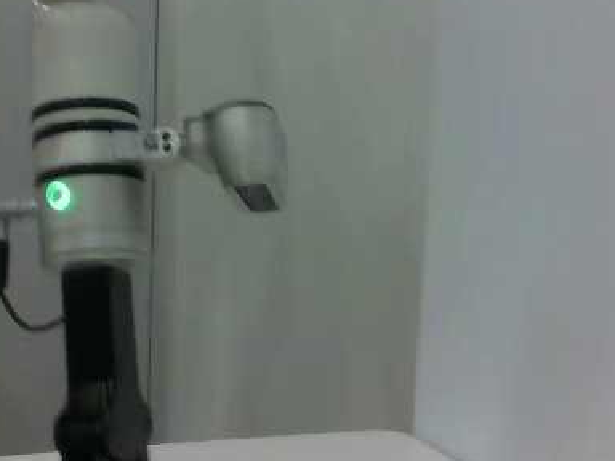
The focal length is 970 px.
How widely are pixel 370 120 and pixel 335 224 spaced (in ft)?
0.493

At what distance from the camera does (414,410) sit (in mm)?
1016

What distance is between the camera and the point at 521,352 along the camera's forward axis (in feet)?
2.776

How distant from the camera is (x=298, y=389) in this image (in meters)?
1.300

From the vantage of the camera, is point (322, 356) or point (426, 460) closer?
point (426, 460)

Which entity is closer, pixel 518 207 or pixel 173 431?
pixel 518 207

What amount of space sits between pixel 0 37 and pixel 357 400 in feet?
3.249

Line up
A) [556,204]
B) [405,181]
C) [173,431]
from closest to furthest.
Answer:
[556,204]
[405,181]
[173,431]

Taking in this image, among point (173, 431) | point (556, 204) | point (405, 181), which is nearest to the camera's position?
point (556, 204)

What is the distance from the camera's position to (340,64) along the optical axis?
3.824 ft

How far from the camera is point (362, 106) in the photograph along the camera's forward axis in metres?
1.120

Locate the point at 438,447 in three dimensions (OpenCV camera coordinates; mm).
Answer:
(127, 212, 966)

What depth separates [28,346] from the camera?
6.021 feet

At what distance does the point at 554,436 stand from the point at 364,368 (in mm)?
358

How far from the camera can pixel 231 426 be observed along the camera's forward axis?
1.526 metres

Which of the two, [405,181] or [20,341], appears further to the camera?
[20,341]

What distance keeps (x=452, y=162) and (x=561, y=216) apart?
16.1cm

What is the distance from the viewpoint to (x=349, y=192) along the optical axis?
1156mm

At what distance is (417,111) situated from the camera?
1.022 metres

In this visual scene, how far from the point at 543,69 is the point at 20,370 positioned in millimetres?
1335

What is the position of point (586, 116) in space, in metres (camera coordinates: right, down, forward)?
(0.213, -0.088, 0.761)

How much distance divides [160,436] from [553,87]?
1.286 meters

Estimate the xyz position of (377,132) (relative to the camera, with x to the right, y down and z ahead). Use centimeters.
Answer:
(7.8, -11.1, 109.8)
